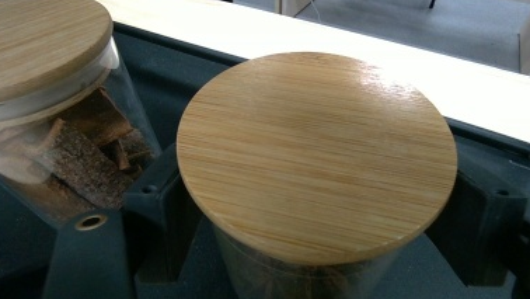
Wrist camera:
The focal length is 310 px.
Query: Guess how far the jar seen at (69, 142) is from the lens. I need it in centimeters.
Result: 10.8 centimeters.
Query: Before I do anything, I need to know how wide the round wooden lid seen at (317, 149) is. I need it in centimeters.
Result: 5.4 centimeters.
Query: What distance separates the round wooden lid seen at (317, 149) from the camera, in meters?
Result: 0.061 meters.
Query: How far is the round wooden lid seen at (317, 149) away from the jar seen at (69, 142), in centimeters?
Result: 9.5 centimeters.
